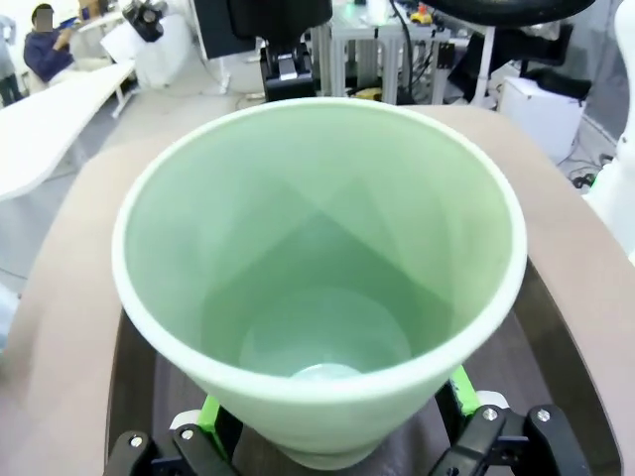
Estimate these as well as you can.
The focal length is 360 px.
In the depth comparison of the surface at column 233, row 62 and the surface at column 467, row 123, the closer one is the surface at column 467, row 123.
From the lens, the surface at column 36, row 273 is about 27.3 centimetres away.
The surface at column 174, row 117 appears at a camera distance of 253.3 centimetres.
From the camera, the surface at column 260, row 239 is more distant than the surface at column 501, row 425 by 3.7 centimetres.
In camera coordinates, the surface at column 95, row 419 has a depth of 18.5 centimetres.
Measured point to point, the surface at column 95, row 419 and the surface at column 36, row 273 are 17.7 centimetres apart.
